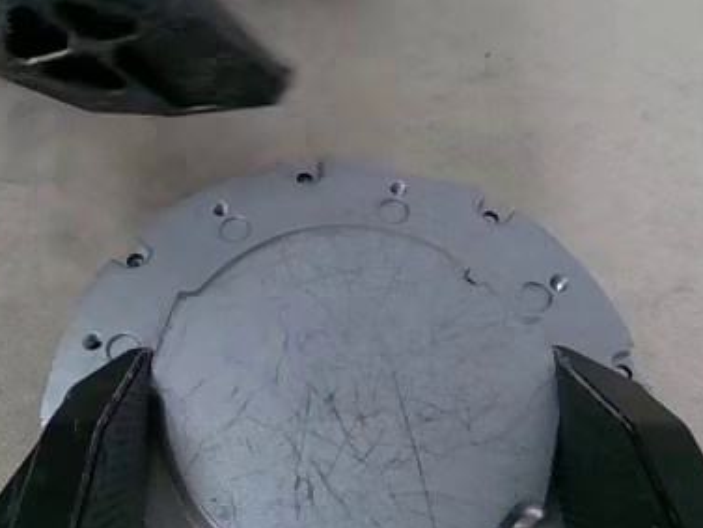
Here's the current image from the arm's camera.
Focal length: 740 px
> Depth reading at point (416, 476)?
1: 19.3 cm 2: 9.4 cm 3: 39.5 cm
2
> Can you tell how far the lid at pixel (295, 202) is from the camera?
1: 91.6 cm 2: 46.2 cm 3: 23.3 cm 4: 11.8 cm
4
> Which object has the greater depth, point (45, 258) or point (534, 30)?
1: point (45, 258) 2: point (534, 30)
2
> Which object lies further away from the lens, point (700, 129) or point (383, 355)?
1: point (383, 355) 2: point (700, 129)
2
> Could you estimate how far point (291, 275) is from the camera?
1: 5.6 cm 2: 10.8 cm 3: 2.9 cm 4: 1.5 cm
2
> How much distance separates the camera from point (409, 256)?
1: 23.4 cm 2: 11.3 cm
2
